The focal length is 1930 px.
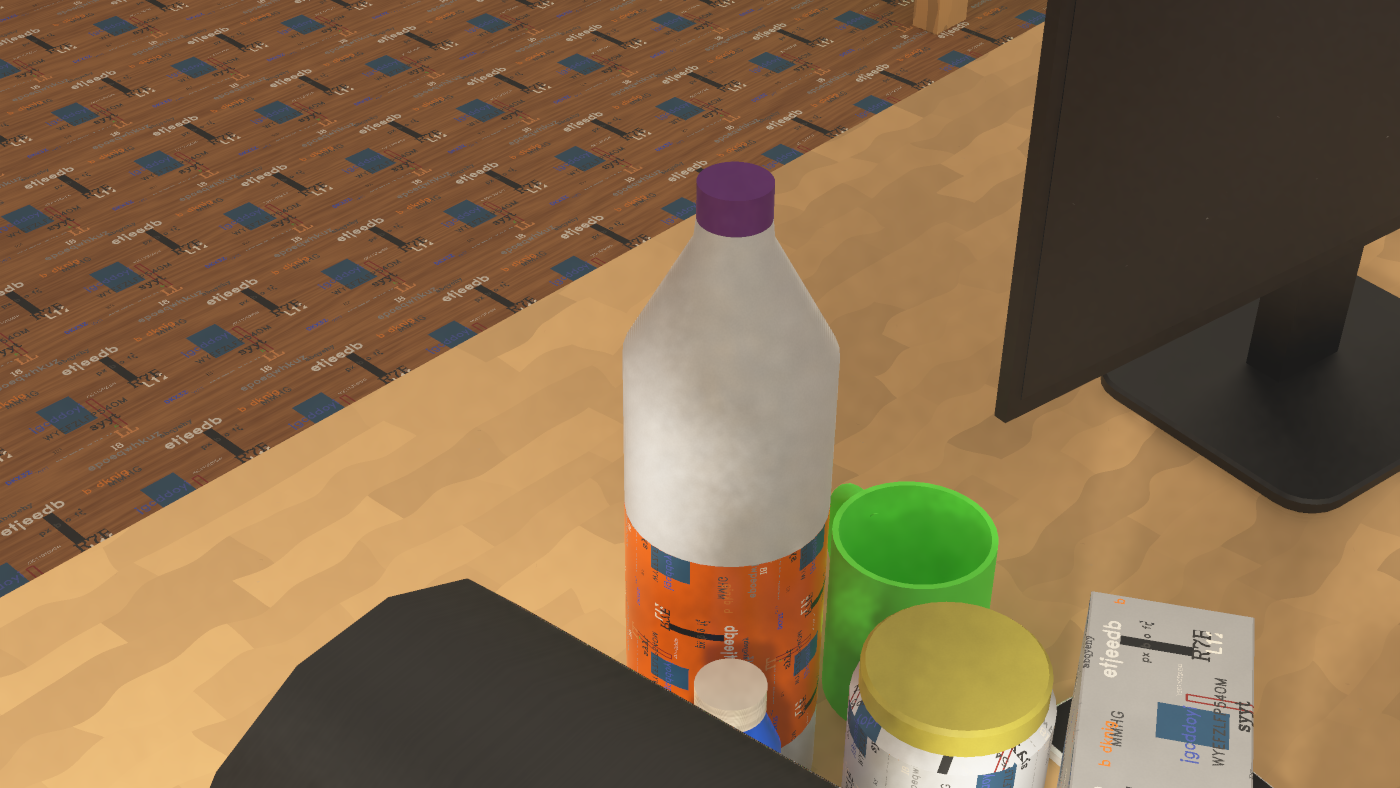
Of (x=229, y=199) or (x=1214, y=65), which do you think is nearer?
(x=1214, y=65)

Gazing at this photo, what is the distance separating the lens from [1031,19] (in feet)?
10.45

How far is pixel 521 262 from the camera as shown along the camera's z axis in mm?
2565

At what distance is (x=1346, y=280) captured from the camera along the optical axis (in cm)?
114.0

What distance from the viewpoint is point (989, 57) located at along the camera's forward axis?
151.6 centimetres

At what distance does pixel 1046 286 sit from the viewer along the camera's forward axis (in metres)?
0.93

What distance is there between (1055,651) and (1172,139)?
0.26 meters

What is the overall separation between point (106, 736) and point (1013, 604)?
0.46m

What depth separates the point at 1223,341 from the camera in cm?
118.5

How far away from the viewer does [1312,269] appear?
1.09 metres

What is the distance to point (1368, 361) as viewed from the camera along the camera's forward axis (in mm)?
1169

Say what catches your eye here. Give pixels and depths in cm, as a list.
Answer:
- bottle (730, 460): 76.0 cm

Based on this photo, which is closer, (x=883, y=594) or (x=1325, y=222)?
(x=883, y=594)

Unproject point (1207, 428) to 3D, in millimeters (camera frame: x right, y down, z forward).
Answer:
(292, 20, 1113)

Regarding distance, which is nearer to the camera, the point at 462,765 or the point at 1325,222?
the point at 462,765

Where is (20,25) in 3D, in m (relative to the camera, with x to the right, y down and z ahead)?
(-1.096, -0.594, 3.119)

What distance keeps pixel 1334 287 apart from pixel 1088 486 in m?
0.20

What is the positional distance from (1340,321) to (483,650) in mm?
910
